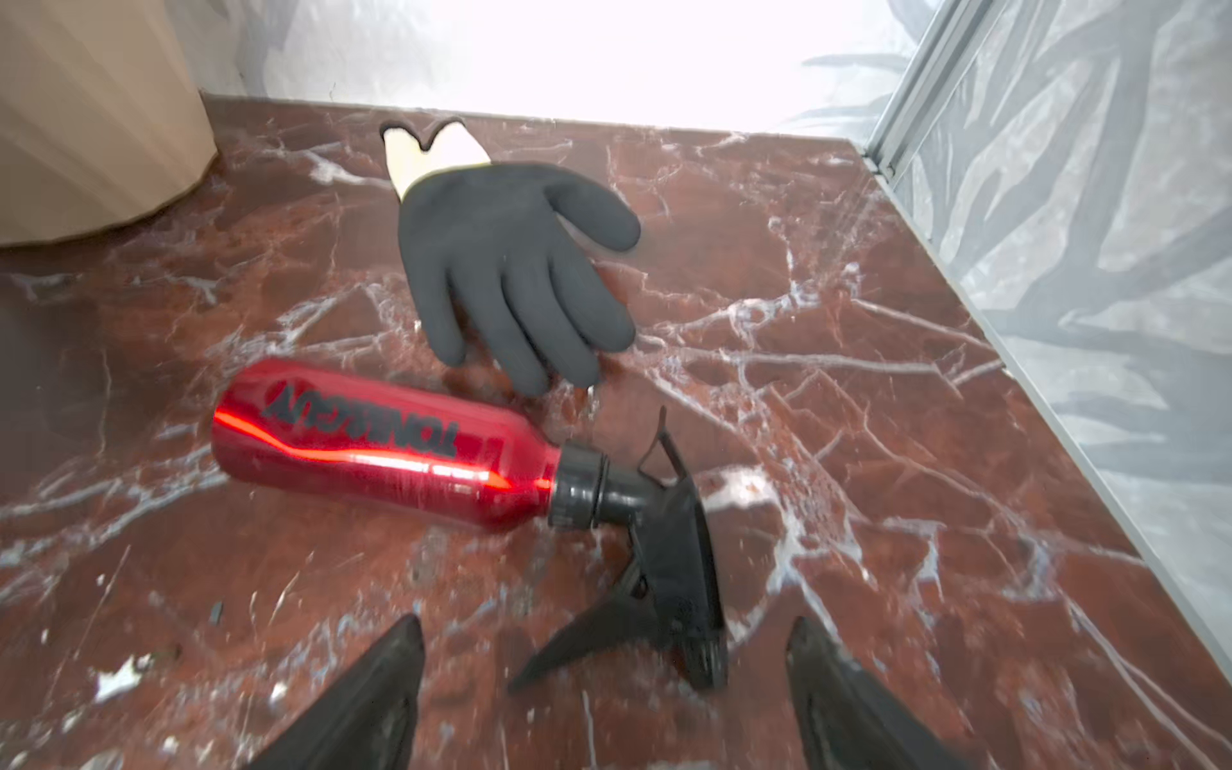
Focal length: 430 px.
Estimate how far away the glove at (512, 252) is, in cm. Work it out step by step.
Actual size ≈ 13.1 cm
Edges: (405, 269), (639, 234)
Size in the image = √((639 - 405)² + (269 - 234)²) = 237 px
Distance from the camera = focal length · actual size / size in the image = 430 · 13.1 / 237 = 23.8 cm
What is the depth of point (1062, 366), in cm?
29.8
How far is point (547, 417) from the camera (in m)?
0.213
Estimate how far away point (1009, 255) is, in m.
0.335
